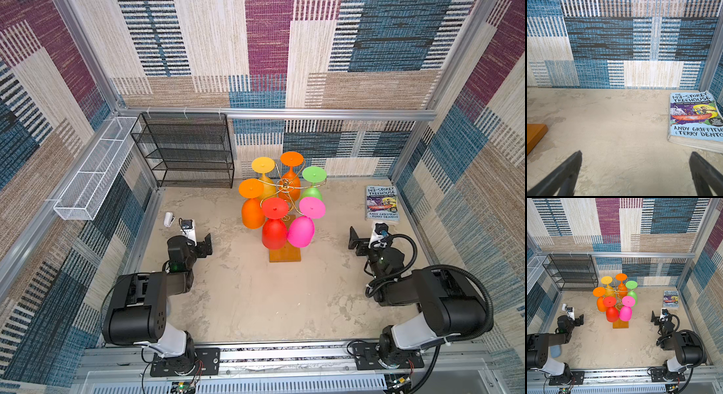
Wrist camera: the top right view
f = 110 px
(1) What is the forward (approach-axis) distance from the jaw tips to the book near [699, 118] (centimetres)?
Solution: 17.1
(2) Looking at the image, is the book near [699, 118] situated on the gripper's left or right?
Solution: right
